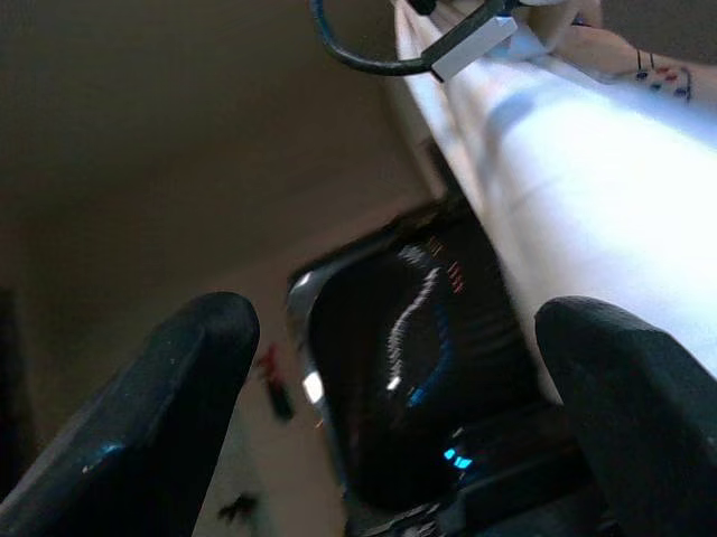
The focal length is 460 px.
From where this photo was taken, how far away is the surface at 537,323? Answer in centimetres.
~10.6cm.
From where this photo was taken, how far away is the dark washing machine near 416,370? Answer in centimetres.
~64.8cm.
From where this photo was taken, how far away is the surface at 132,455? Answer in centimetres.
~5.6cm.
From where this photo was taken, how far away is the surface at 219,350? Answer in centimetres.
~7.6cm.
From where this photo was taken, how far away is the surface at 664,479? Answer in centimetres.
~6.2cm.
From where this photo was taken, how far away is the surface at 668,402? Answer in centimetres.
~6.1cm.
